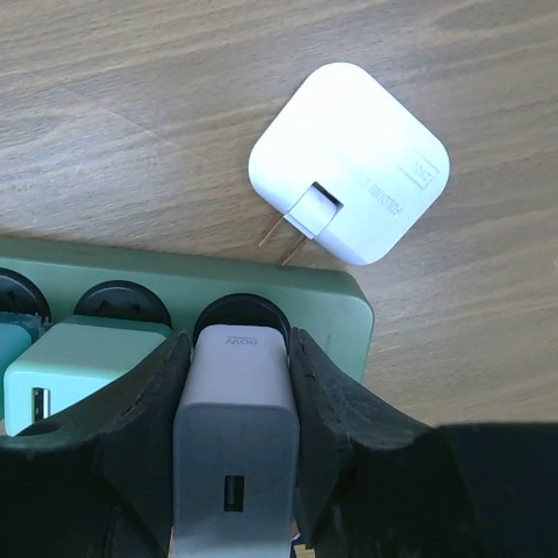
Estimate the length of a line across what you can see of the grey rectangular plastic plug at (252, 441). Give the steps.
Physical size ≈ 2.8 cm
Edges: (174, 441), (298, 441)
Size in the image = 298 - 174 = 124 px
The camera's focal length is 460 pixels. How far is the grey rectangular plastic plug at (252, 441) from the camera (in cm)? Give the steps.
Depth = focal length × physical size / size in the image = 460 × 2.8 / 124 = 10.4 cm
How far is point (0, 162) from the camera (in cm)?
17.9
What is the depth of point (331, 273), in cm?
19.0
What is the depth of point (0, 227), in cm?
18.5
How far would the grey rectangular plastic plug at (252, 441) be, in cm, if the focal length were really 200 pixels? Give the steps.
Depth = focal length × physical size / size in the image = 200 × 2.8 / 124 = 4.5 cm
